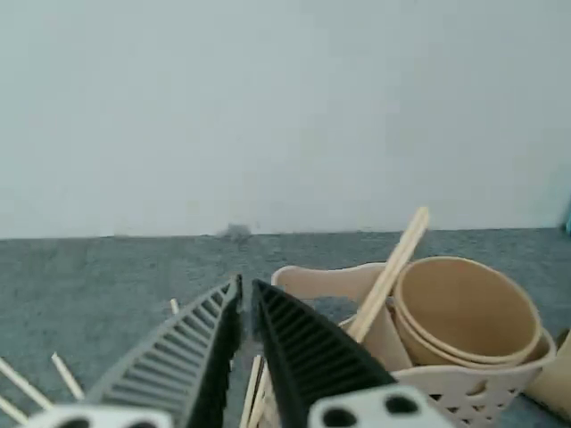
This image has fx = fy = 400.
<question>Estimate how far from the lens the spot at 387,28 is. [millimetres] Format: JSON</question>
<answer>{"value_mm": 413}</answer>
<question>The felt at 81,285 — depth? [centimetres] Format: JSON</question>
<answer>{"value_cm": 43}</answer>
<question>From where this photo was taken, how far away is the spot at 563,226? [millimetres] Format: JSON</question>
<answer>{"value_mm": 592}</answer>
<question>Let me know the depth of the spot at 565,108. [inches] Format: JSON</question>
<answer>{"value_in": 19}</answer>
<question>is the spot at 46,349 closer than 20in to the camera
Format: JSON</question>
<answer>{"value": true}</answer>
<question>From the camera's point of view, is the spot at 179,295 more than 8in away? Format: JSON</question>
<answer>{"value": true}</answer>
